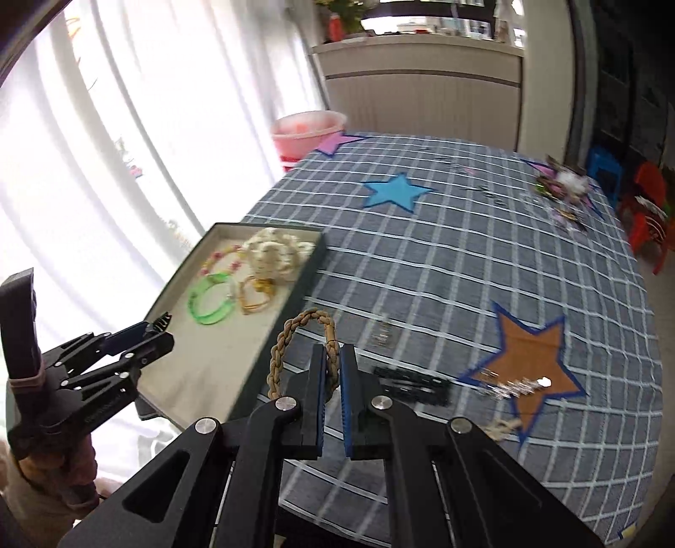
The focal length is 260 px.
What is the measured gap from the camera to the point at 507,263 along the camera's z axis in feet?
0.918

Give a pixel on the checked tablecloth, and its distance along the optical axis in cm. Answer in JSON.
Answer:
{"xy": [464, 261], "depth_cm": 29.7}

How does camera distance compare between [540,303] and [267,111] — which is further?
[267,111]

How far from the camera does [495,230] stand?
31.7 centimetres

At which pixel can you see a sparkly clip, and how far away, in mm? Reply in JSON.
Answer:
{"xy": [519, 386], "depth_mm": 188}

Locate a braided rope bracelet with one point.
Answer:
(295,337)

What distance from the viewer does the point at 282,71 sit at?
98.7 cm

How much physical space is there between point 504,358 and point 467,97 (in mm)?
1448

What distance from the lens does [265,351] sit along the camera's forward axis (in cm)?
25.1

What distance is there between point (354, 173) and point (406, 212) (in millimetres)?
170

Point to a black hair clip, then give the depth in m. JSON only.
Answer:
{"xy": [411, 386], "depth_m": 0.221}

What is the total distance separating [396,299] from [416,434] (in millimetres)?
231

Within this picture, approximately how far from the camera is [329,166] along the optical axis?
1.711ft

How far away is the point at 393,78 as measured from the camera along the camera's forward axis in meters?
1.060

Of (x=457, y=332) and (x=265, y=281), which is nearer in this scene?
(x=457, y=332)

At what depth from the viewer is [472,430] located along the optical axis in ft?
0.199

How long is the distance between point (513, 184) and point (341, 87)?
4.369ft

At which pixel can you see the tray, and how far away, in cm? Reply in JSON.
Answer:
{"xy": [291, 295], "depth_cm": 28.5}

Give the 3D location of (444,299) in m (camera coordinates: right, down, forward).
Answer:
(0.128, 0.013, 0.271)

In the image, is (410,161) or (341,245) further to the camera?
(410,161)

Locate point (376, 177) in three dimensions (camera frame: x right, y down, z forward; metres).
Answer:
(0.087, -0.211, 0.457)

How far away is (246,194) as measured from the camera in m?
0.994
